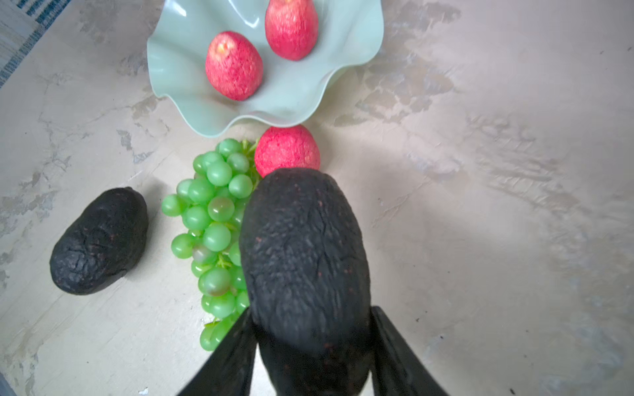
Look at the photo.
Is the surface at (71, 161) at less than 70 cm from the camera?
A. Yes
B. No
A.

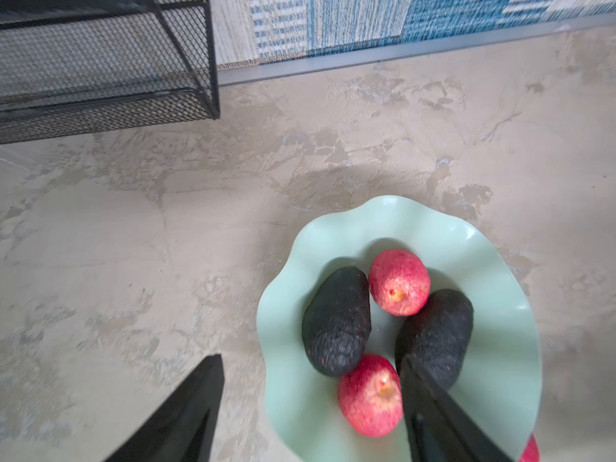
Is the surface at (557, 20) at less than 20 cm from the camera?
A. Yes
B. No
B.

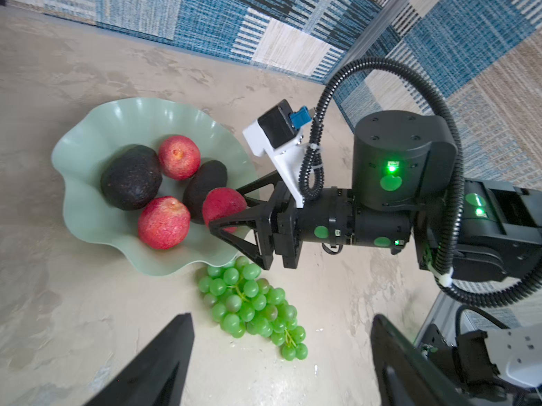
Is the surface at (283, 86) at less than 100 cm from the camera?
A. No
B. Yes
B.

